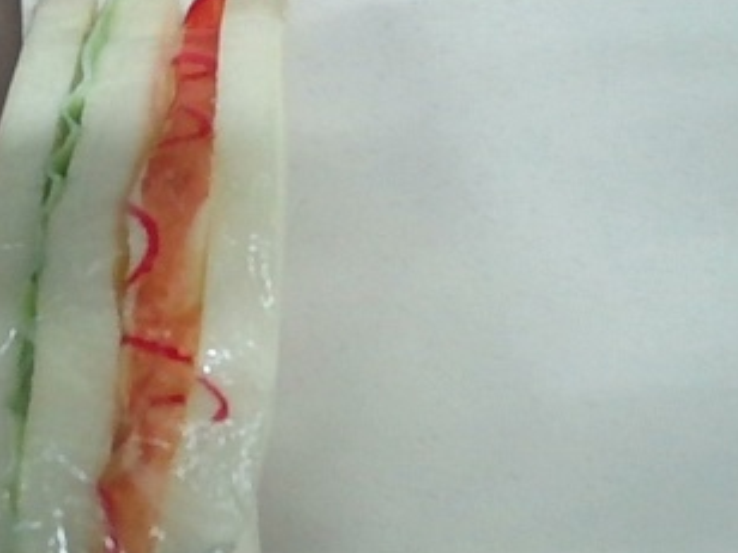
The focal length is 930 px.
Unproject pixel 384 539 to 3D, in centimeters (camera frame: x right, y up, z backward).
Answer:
(0.3, -6.7, -25.1)

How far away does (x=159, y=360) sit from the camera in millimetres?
128

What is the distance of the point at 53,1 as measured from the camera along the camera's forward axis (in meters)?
0.162

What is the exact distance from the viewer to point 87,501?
12.1cm

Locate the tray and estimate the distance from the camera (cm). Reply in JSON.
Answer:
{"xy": [609, 137], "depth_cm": 23.7}

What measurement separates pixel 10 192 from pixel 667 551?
0.660 ft

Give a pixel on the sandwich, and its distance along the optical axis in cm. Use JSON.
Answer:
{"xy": [123, 350], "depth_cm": 12.7}

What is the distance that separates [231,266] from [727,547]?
0.609 ft

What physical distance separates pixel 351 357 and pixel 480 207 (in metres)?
0.049

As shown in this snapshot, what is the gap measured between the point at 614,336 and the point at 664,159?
0.152 ft

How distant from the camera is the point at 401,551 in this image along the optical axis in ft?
0.827

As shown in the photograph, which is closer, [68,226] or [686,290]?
[68,226]

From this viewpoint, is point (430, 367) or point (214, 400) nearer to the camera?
point (214, 400)

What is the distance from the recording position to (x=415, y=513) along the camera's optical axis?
0.250 m

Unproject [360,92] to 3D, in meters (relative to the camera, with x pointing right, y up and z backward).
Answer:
(-0.002, 0.045, -0.224)

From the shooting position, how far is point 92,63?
146 mm

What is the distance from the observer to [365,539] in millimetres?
250

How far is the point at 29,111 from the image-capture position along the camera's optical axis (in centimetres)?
14.2

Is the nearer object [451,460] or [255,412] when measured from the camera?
[255,412]
